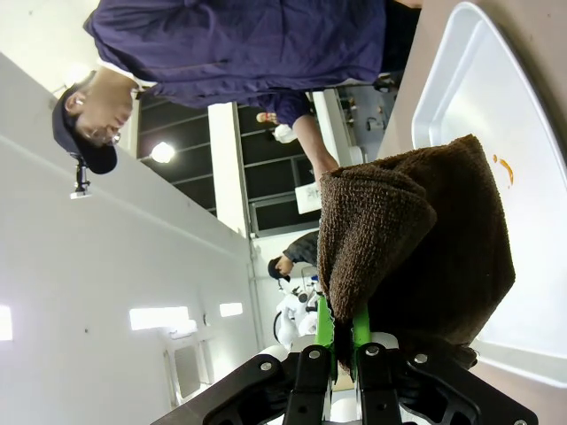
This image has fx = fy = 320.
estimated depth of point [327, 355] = 9.8 cm.
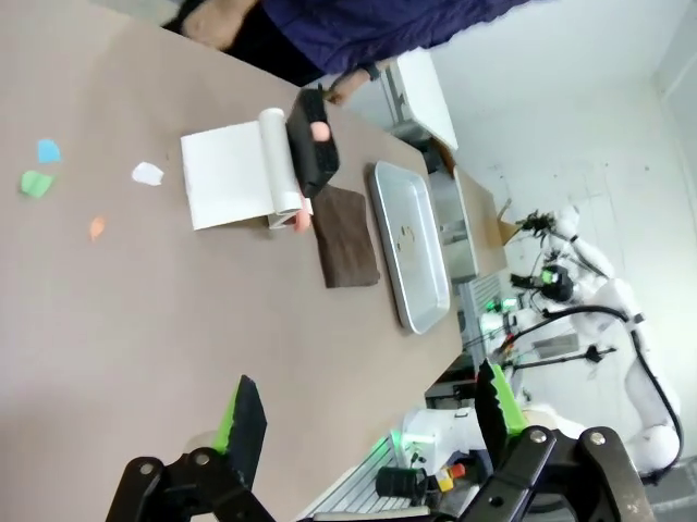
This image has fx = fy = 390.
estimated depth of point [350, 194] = 65.8 cm.
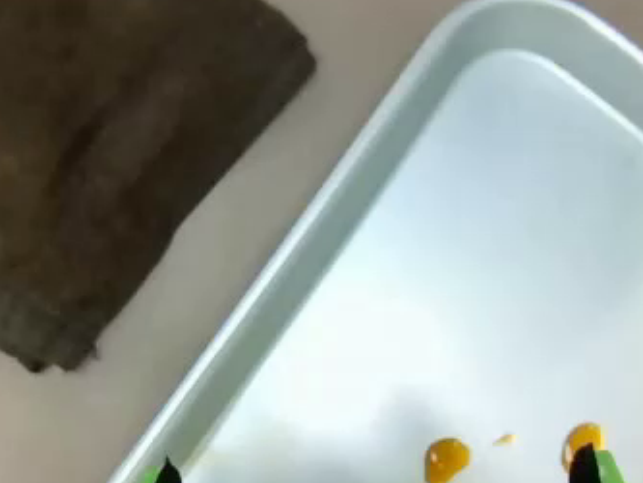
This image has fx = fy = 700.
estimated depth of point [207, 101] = 25.1 cm.
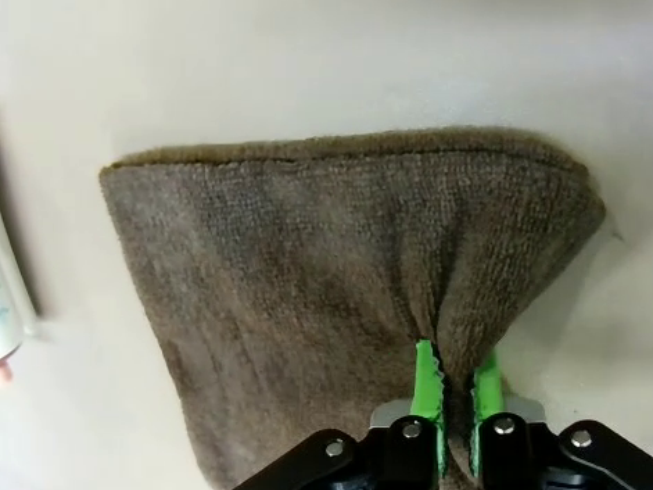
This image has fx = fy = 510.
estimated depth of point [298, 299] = 15.6 cm.
